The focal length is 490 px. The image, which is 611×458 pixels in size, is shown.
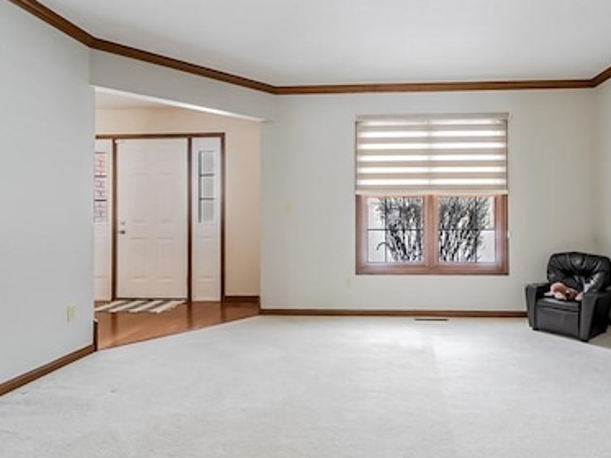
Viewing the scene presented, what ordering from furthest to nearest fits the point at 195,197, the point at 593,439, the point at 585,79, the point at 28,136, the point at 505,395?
the point at 195,197 → the point at 585,79 → the point at 28,136 → the point at 505,395 → the point at 593,439

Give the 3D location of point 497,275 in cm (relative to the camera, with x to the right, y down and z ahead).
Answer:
(219, 53, 533)

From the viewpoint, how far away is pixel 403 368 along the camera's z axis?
11.9ft

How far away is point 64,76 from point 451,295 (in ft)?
14.1

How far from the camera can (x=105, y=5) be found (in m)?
3.57

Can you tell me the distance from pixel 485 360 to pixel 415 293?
70.8 inches

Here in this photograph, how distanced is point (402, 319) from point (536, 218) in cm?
190

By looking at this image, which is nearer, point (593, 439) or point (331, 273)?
point (593, 439)

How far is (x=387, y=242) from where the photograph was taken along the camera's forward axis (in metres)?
5.73

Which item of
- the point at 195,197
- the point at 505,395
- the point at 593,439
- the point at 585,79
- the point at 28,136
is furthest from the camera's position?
the point at 195,197

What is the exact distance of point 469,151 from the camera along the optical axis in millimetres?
5347

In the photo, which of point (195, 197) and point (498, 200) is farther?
point (195, 197)

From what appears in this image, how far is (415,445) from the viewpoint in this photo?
7.91 ft

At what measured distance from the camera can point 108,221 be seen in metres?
7.11

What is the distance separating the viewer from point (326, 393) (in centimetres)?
321

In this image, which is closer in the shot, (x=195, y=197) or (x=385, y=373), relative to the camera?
(x=385, y=373)

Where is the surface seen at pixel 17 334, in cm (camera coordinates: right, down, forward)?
(-193, 71, 361)

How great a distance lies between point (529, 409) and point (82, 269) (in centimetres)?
359

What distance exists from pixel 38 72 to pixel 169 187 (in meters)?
3.21

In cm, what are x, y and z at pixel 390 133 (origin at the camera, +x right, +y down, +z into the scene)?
(101, -112, 553)

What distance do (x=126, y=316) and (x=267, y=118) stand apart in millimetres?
2808

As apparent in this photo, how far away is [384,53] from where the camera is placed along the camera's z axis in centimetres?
435

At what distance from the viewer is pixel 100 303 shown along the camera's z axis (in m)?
6.86
